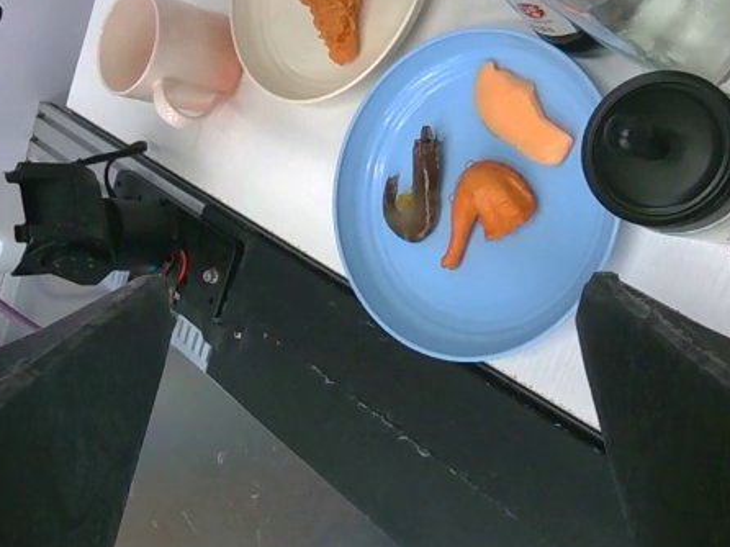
Operator: If the camera wanted to lean toward the pink mug, which way would it lean, right or left?
Robot: Left.
Operator: Would you be wrong to say the black-lidded jar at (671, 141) is in neither the centre nor the right of the picture?
Robot: Yes.
Operator: Would light from a torch held at the pink mug have to travel left or right across the picture to reach the black-lidded jar?
Robot: Right.
Operator: Would a student be correct in claiming the camera is closer to the pink mug than to the black-lidded jar?
Robot: No.
